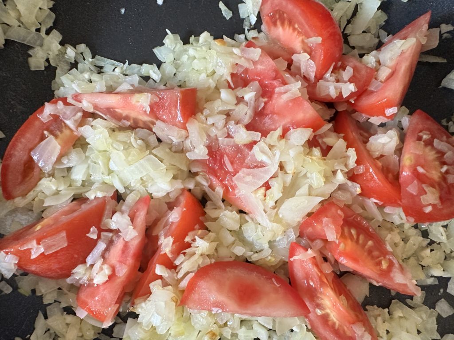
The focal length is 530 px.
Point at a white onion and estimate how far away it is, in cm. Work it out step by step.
Position in the image: (46, 153)
Edge pixels: (41, 169), (53, 136)
Span in the image = sqrt((53 - 41)**2 + (169 - 136)**2) = 35 px
Actual span ~ 1.7 cm
Distance from the camera = focal length * actual span / span in the image = 530 * 1.7 / 35 = 25.7 cm
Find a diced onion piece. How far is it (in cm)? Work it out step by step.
Position in the image: (24, 36)
Edge pixels: (6, 32), (43, 41)
Span in the image = sqrt((43 - 6)**2 + (41 - 32)**2) = 38 px
Actual span ~ 1.9 cm
Distance from the camera = focal length * actual span / span in the image = 530 * 1.9 / 38 = 26.5 cm
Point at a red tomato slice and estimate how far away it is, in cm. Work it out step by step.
Position in the image: (241, 291)
Edge pixels: (188, 283), (303, 301)
Span in the image = sqrt((303 - 188)**2 + (301 - 283)**2) = 116 px
Actual span ~ 5.5 cm
Distance from the camera = focal length * actual span / span in the image = 530 * 5.5 / 116 = 25.1 cm
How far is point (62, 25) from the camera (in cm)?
27.6
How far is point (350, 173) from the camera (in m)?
0.268
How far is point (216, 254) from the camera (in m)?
0.264
